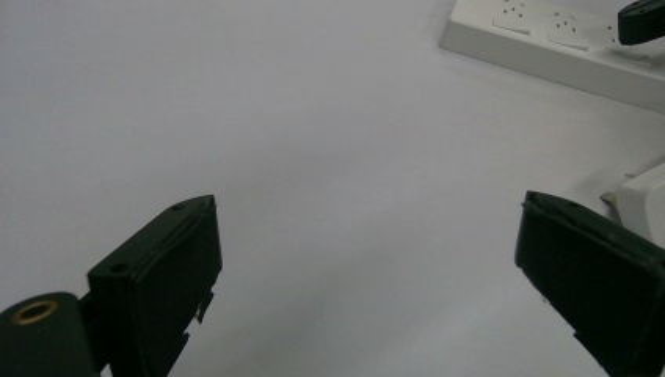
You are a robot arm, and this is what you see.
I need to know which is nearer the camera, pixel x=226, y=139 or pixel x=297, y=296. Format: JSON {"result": "pixel x=297, y=296"}
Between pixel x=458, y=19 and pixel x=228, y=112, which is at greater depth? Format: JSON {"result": "pixel x=458, y=19"}
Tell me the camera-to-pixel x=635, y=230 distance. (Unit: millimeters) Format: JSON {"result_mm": 175}
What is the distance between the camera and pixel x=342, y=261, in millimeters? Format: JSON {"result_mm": 159}
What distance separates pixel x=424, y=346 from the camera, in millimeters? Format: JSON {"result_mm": 139}
